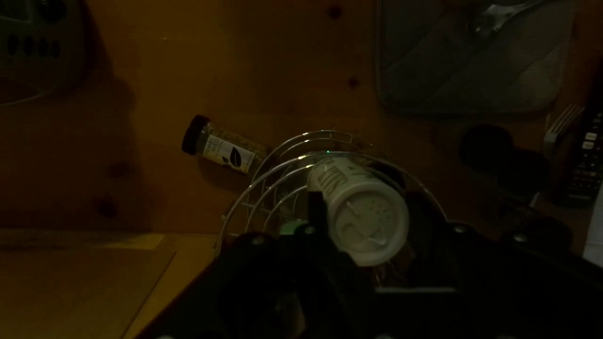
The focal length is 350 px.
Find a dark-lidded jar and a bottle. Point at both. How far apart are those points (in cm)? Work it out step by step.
Dark-lidded jar: pixel (229, 150), depth ≈ 37.0 cm
Bottle: pixel (363, 221), depth ≈ 16.1 cm
Gap in the image plane ≈ 11.7 cm
Depth gap = 37.0 - 16.1 = 20.9 cm
Total distance = √(gap in the image plane² + depth gap²) = √(11.7² + 20.9²) = 24.0 cm
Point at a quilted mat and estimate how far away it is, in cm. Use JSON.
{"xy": [452, 84], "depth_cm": 38.4}
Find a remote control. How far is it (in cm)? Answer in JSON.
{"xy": [586, 162], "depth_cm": 39.2}
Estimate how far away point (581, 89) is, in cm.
39.1
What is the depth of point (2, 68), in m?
0.284
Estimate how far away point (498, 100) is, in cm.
38.9
